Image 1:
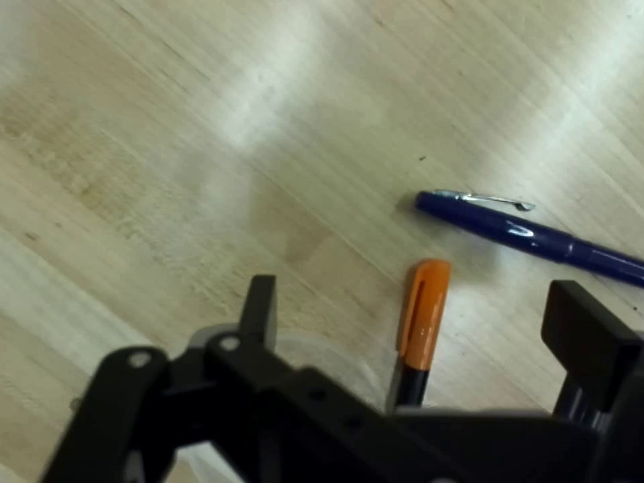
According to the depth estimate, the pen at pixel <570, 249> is 180 millimetres from the camera.
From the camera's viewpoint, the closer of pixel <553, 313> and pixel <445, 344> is pixel <553, 313>.
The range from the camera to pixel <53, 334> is 191 millimetres.
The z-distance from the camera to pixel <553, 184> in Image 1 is 187 millimetres.
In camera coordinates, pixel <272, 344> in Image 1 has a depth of 137 millimetres.
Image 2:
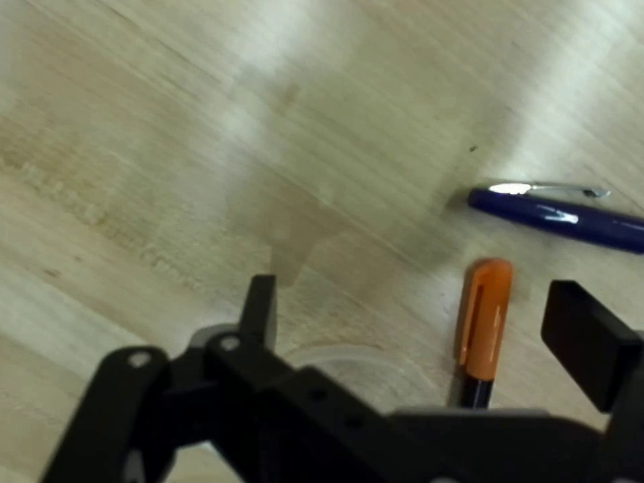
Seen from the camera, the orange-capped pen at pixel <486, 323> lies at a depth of 170 millimetres.
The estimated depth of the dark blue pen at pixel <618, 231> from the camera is 156 millimetres.
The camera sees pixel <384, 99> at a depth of 155 millimetres.
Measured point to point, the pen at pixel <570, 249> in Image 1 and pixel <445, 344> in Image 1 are 59 millimetres apart.
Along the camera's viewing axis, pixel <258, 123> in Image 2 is 157 millimetres out.
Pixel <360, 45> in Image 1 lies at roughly 178 millimetres from the camera.
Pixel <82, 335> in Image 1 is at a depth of 192 millimetres.
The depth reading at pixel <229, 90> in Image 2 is 155 millimetres.
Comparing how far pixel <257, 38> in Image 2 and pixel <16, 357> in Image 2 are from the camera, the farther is pixel <16, 357> in Image 2.
